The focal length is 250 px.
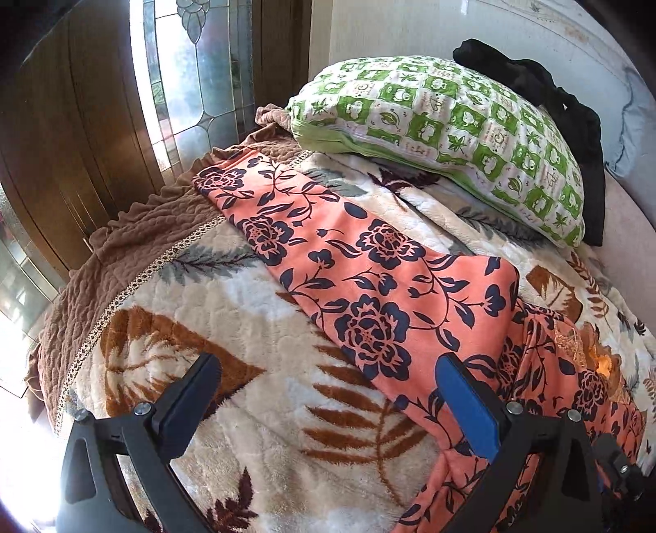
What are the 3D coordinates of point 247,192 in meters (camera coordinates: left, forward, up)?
(0.100, 0.291, 0.112)

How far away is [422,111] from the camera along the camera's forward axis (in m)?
0.248

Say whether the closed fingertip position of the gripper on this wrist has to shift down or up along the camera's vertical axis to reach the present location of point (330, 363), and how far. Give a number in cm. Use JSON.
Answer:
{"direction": "down", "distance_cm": 3.0}

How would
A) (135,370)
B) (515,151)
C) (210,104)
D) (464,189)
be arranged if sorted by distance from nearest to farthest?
(135,370), (515,151), (464,189), (210,104)

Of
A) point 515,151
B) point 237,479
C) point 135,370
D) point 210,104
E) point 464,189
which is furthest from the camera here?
point 210,104

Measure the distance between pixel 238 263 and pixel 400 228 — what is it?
187mm

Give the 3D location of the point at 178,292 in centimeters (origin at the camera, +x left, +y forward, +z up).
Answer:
(14.5, 21.3, -1.1)

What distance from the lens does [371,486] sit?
12.9 centimetres

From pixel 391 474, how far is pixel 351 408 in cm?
6.2

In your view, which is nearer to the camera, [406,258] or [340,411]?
[340,411]

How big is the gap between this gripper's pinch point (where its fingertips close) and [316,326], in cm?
7.8

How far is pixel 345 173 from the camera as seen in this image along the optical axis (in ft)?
1.143

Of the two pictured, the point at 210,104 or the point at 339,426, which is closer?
the point at 339,426

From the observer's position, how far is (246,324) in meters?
0.204

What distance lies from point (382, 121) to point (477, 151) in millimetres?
128

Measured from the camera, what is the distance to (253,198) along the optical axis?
28.7cm

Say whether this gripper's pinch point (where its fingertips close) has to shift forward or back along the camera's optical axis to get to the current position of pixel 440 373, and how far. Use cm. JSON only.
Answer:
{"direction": "back", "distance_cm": 2.7}

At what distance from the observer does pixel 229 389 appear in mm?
166

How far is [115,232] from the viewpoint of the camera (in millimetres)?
226

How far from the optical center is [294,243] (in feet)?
0.835

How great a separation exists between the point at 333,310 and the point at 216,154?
0.334m

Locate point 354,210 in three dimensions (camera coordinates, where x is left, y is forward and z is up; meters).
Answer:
(-0.032, 0.283, 0.083)

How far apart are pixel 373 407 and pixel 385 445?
1.26 inches

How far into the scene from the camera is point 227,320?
0.669 ft

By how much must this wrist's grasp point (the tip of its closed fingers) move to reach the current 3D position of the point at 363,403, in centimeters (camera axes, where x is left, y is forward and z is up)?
(-2.7, 4.0, -5.7)
